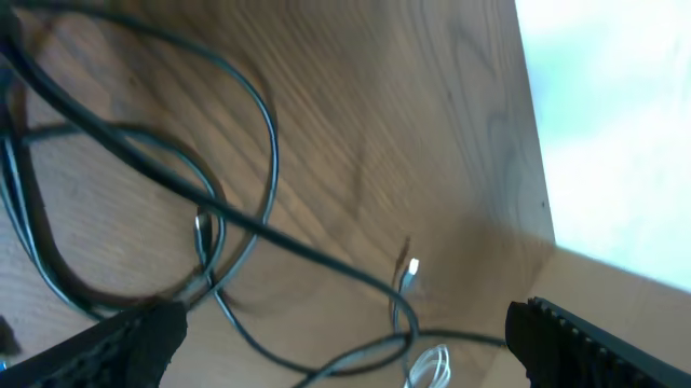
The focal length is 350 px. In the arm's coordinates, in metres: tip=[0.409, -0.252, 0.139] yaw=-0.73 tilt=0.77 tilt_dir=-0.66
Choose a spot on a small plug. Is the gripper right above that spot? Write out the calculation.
Small plug: at (411, 268)
Going straight down, the gripper lands at: (160, 178)
Error right in the image: about 0.240 m
Error up in the image: about -0.172 m
Image right, in the arm's axes = (cos(yaw), sin(yaw)) = (cos(-0.73), sin(-0.73)) = (0.745, -0.667)
Image up, in the arm's axes = (-sin(yaw), cos(yaw)) = (0.667, 0.745)
Move = error right * image right + error up * image up = 0.240 * (0.745, -0.667) + (-0.172) * (0.667, 0.745) = (0.064, -0.288) m
New position = tip + move = (0.409, -0.252) + (0.064, -0.288) = (0.473, -0.540) m
Length of the move = sqrt(0.064^2 + (-0.288)^2) = 0.295 m
Lined up (within 0.02 m)? 0.295 >= 0.02, so no
